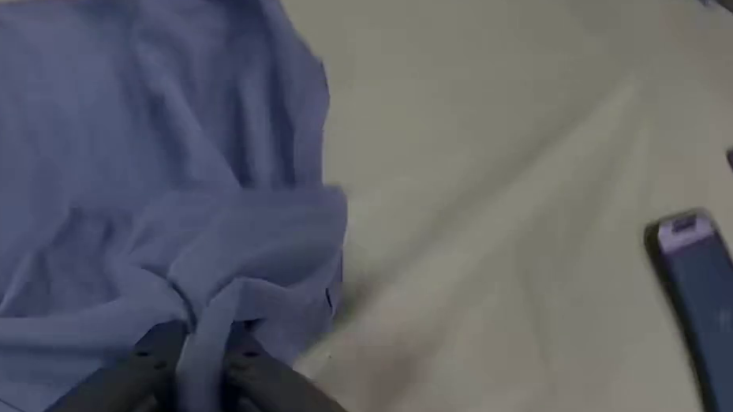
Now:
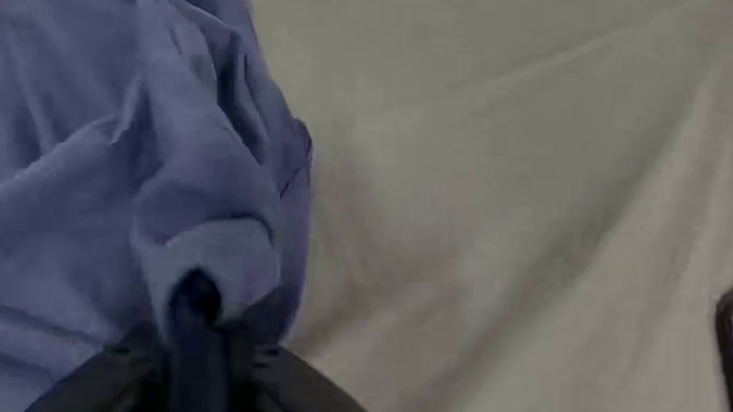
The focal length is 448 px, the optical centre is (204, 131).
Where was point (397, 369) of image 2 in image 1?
[382, 232]
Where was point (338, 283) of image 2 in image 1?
[339, 178]
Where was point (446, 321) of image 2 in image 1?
[416, 205]
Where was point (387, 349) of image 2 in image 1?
[375, 219]
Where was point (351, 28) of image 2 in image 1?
[352, 39]
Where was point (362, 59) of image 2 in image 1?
[358, 57]
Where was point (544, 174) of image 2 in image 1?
[487, 127]
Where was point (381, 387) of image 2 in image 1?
[371, 242]
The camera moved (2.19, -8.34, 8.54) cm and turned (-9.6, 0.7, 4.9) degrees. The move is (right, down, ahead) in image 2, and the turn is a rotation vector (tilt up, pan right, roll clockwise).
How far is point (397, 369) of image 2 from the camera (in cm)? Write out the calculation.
In image 1: (382, 232)
Lens distortion: too large to triangulate
Depth ≈ 14.5 cm
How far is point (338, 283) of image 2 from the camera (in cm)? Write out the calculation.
In image 1: (339, 178)
Lens distortion: too large to triangulate
Depth ≈ 17.0 cm
